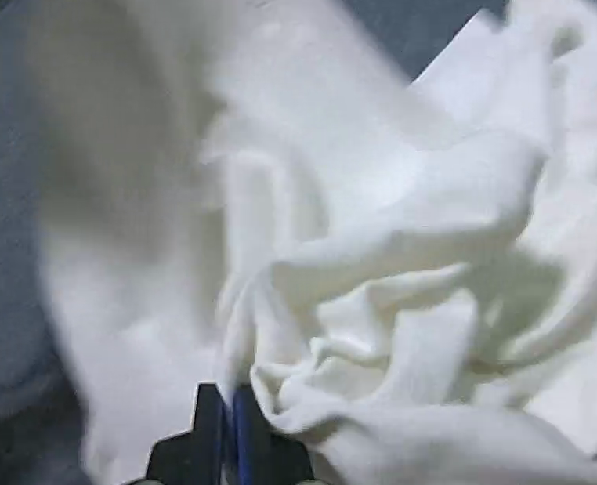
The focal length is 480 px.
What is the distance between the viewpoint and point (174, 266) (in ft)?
0.570

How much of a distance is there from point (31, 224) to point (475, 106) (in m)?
0.347

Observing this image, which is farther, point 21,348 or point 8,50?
point 8,50

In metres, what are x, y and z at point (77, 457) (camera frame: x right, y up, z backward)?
(-0.123, -0.123, -0.235)

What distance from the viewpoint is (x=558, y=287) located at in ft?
0.583

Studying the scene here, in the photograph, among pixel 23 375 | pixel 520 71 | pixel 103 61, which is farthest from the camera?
pixel 23 375

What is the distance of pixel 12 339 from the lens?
30.2cm

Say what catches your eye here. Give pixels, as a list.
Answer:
- plain white ribbed-knit garment (424, 225)

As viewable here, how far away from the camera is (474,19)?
0.290m

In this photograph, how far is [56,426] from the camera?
25.1 centimetres

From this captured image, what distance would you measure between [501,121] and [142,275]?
0.189 m

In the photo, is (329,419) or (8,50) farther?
(8,50)

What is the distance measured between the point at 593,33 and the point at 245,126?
0.241m

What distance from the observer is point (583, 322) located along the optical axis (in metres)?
0.174

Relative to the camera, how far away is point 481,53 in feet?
0.854

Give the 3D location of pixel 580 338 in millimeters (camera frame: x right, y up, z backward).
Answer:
(120, -37, -175)

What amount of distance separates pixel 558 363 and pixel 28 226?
1.282 ft

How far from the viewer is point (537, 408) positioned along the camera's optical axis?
0.552 ft
